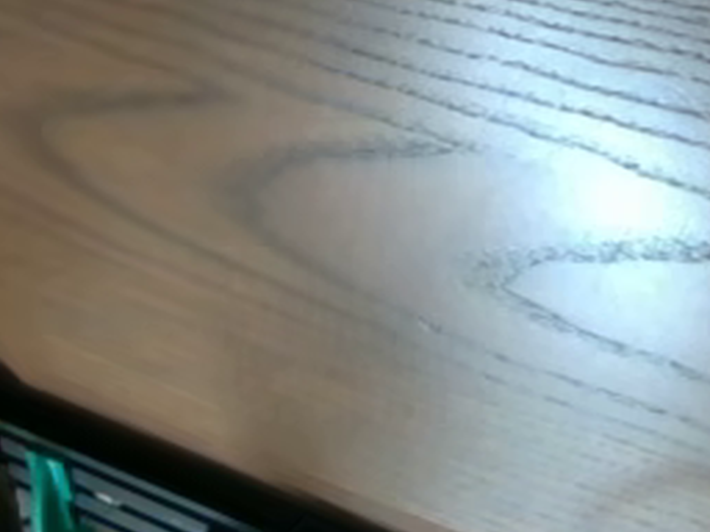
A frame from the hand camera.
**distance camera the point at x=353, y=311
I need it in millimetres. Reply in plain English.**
Looking through the camera, the point at x=353, y=311 is about 334 millimetres away.

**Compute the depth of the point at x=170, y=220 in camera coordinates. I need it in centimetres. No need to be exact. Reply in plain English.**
The camera is separated from the point at x=170, y=220 by 35 centimetres.

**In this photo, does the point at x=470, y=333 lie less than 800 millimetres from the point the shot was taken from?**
Yes

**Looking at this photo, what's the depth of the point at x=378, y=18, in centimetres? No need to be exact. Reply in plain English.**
The depth of the point at x=378, y=18 is 26 centimetres.

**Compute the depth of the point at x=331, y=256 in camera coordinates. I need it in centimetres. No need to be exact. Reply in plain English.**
Relative to the camera, the point at x=331, y=256 sits at a depth of 32 centimetres.

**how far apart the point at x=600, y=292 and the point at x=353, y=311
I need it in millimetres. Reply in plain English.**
The 3D distance between the point at x=600, y=292 and the point at x=353, y=311 comes to 94 millimetres.

